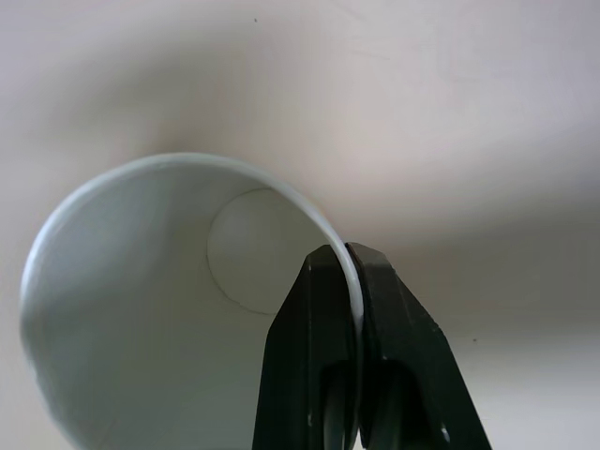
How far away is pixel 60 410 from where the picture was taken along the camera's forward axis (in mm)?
70

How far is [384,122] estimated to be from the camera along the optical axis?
0.160 metres

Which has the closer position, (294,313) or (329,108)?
(294,313)

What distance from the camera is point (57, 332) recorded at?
2.91 inches

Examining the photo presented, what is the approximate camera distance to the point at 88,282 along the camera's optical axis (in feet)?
0.258

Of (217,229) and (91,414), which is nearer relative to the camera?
(91,414)

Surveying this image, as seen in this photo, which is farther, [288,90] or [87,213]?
[288,90]

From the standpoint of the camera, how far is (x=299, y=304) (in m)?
0.068

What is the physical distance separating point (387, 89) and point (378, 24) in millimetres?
27

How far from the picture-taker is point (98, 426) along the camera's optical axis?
2.85 inches

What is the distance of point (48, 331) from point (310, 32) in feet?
0.487

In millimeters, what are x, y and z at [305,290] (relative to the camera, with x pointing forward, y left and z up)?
(70, -1, -12)

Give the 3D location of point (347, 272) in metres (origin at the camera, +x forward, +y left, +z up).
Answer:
(0.071, -0.009, -0.009)

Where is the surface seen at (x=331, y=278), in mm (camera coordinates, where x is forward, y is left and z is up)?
(72, -6, -10)

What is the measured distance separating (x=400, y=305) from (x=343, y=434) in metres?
0.025

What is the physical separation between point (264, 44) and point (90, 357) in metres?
0.143

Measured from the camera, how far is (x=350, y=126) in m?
0.162

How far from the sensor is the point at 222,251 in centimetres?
13.6

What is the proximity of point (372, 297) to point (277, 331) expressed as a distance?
0.018m

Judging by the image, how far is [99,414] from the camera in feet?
0.241

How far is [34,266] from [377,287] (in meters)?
0.066
